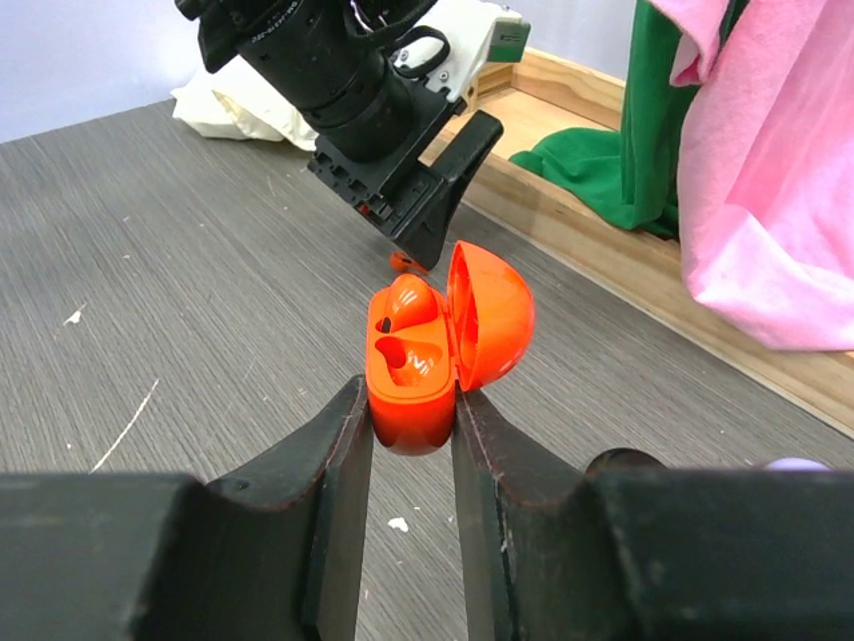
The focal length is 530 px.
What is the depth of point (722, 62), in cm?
21.9
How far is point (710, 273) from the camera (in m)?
0.295
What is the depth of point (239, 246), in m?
0.431
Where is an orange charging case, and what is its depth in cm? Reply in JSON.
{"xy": [431, 341], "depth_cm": 12.7}
